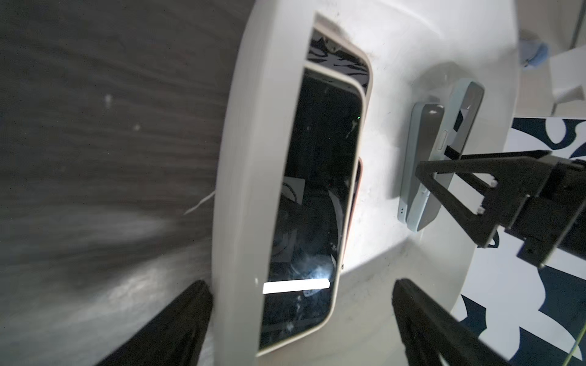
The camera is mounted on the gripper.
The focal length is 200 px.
- Distance of the point at <493, 171> from the lens? Use cm. Reply in plain English.
- Seen from the camera, the point at <493, 171> lies at a depth of 14 centimetres.
- distance camera the point at <140, 333>
Use cm. Reply in plain English.
- The point at <140, 333> lies at roughly 6 centimetres from the camera.
- At what distance from the camera does the point at <73, 353> appear? Use cm. Reply in plain English.
- The point at <73, 353> appears at a camera distance of 9 centimetres.
- Is the gap between the camera and the point at <177, 118> smaller than 12 centimetres? Reply YES or NO.
- YES.
